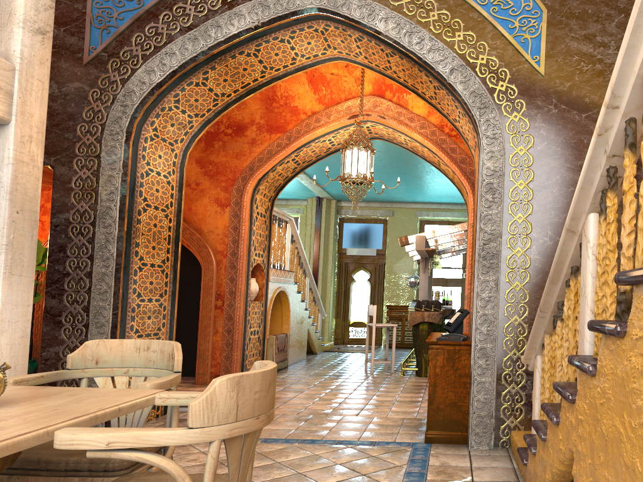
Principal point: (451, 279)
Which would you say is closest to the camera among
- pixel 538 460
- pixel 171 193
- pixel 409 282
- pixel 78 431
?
pixel 78 431

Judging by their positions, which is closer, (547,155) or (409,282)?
(547,155)

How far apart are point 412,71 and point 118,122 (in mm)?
3044

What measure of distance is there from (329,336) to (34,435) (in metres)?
14.7

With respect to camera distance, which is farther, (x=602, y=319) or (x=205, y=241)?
(x=205, y=241)

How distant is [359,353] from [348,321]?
2.54 metres

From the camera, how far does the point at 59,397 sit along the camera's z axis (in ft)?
7.26

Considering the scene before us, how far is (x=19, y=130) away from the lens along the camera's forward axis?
3.36 metres

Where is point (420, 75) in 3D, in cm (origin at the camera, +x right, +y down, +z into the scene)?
(-37, -223, 586)

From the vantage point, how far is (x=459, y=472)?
4.52m

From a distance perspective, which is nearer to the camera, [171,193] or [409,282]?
[171,193]

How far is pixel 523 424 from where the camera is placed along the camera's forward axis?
17.5 ft

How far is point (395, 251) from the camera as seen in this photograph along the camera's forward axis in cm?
1642

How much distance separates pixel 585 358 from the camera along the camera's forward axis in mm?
2543

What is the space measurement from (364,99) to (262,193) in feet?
7.78

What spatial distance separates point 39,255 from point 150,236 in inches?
147

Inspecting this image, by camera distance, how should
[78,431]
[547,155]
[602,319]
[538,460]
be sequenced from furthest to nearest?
[547,155] → [538,460] → [602,319] → [78,431]

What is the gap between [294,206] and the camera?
16.5 m

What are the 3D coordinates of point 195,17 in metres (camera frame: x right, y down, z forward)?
(-2.68, -2.71, 5.52)

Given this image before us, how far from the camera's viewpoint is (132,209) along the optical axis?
5558mm

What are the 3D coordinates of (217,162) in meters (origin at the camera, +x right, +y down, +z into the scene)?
(-3.81, -1.89, 8.68)

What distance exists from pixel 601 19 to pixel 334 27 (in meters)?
2.82

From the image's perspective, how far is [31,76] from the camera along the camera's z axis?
343 cm
